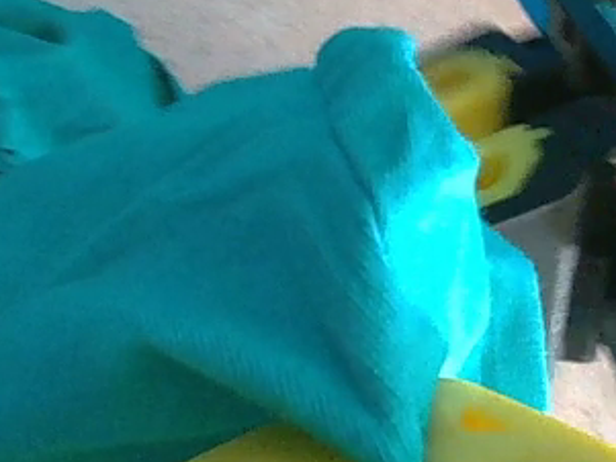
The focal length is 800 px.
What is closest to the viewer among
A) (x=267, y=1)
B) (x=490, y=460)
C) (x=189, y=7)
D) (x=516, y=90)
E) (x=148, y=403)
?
(x=490, y=460)

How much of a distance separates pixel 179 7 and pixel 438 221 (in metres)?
0.374

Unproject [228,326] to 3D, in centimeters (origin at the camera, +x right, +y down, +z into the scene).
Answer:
(-0.8, 1.0, 9.0)

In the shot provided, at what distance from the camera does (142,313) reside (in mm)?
97

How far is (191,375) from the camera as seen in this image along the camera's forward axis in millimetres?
95

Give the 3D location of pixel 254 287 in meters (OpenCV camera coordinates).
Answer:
(-0.006, 0.006, 0.094)

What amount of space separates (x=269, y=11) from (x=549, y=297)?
0.359m

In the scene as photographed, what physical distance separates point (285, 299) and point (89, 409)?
0.093ft

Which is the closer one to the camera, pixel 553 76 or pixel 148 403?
pixel 148 403

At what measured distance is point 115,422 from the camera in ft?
0.327

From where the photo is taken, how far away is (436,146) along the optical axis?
10.0cm

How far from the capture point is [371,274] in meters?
0.087

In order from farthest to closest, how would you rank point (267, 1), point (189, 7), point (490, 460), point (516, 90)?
point (267, 1) → point (189, 7) → point (516, 90) → point (490, 460)

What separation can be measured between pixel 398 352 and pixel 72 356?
0.043 metres

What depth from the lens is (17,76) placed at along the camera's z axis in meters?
0.324

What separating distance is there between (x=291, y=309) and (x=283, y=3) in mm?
431

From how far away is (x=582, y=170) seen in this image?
0.150m

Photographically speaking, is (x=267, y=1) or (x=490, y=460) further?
(x=267, y=1)

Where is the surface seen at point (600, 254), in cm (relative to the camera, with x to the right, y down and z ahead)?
(6.2, 0.5, 16.6)

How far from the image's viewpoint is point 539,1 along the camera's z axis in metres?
0.718

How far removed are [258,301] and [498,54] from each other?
0.394ft

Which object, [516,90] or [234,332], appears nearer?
[234,332]

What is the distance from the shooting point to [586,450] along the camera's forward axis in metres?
0.073
